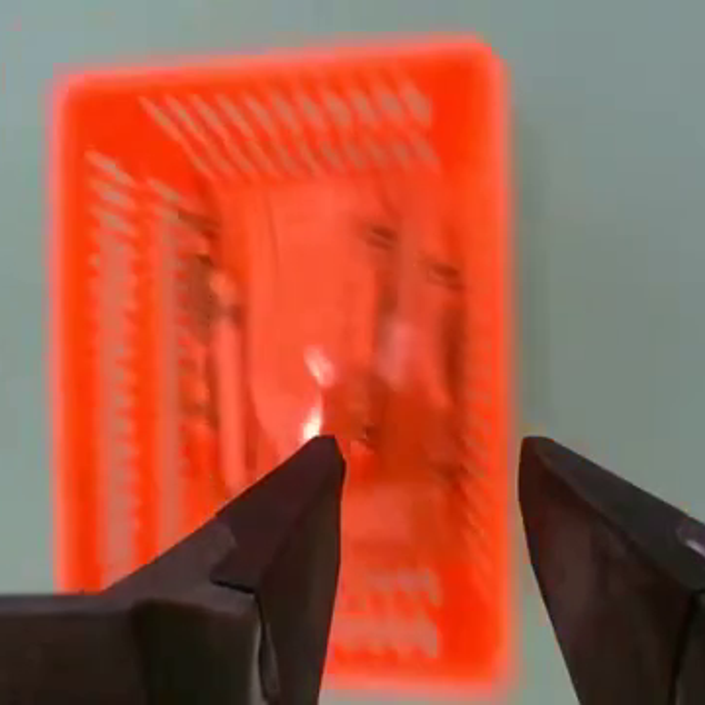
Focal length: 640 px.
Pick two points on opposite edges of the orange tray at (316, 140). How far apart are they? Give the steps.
Physical size ~ 11.6 cm
Edges: (52, 368), (511, 364)
Size in the image = sqrt((511 - 52)**2 + (368 - 364)**2) = 459 px
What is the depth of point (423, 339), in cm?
20.1
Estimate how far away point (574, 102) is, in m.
0.204
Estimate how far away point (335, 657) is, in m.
0.159
